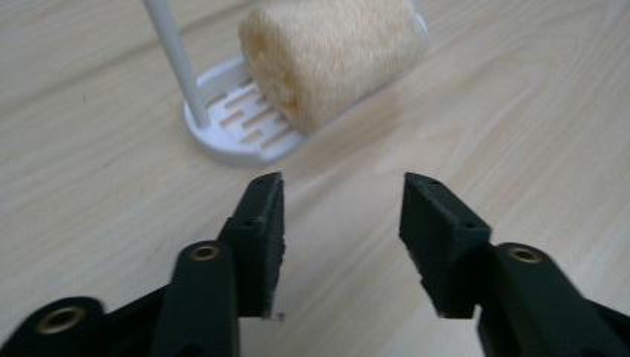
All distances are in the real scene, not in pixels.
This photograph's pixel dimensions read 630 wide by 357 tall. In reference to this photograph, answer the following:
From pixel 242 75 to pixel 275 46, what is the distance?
56 mm

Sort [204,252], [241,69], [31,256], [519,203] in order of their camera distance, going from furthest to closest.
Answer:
[241,69] > [519,203] > [31,256] > [204,252]

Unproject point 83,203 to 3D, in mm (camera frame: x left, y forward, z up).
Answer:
(116, 161, -12)

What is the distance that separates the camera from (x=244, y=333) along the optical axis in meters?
0.137

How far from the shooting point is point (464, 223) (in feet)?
0.242

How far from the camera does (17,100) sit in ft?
0.620

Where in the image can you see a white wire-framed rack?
(223,137)

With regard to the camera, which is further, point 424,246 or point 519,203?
point 519,203

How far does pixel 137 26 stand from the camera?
22.4 centimetres

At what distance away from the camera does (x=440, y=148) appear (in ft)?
0.613

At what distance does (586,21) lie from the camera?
25.0 centimetres

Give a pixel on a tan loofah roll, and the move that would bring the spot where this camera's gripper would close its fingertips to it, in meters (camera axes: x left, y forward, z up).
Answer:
[335, 57], offset (0.000, 0.037, 0.064)

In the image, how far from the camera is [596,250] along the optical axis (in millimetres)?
161

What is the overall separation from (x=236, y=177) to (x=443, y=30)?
0.610 feet

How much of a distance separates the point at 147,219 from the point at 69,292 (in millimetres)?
43

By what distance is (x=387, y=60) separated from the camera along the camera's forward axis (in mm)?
167

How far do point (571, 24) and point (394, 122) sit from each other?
0.595ft

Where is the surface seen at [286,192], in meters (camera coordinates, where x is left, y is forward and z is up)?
(0.015, 0.169, -0.007)

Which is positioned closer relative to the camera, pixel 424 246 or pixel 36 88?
pixel 424 246
